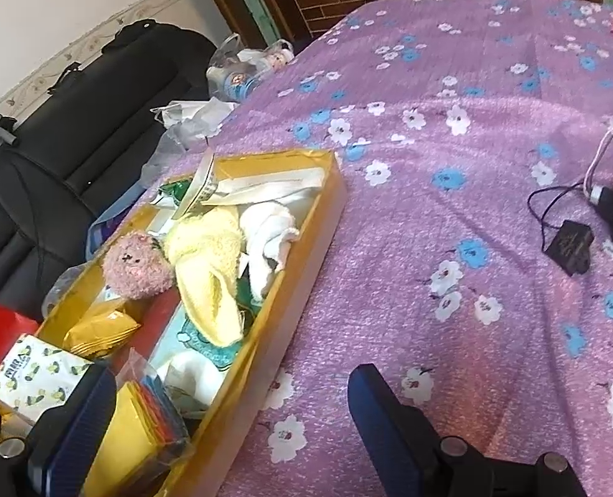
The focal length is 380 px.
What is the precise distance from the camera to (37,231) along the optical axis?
90.8 cm

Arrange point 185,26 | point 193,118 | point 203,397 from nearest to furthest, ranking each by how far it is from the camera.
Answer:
point 203,397 → point 193,118 → point 185,26

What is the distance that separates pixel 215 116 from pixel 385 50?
2.384ft

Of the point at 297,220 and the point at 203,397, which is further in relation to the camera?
the point at 297,220

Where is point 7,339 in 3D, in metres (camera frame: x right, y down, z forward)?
(-0.664, 0.204, 0.649)

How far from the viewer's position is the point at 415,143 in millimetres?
307

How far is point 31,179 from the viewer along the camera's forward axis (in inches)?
36.01

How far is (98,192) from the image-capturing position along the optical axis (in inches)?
41.10

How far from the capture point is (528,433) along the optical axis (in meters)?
0.15

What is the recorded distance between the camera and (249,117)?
455 mm

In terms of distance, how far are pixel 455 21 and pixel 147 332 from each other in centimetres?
62.0

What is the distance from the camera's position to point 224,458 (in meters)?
0.17

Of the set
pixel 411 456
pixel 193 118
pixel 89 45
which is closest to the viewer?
pixel 411 456

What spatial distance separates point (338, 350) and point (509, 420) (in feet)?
0.36

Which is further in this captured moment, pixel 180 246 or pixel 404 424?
pixel 180 246

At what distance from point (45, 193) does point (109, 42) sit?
0.77 meters

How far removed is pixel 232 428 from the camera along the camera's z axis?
170mm

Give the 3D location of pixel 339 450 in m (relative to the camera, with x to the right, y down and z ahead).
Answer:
(0.021, 0.102, 0.177)

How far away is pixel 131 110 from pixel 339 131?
1066mm

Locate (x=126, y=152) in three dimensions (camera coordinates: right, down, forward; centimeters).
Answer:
(-57.2, -32.1, 111.4)

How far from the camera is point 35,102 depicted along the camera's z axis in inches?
41.80

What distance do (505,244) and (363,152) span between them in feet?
0.49

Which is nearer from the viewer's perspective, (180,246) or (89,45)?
(180,246)
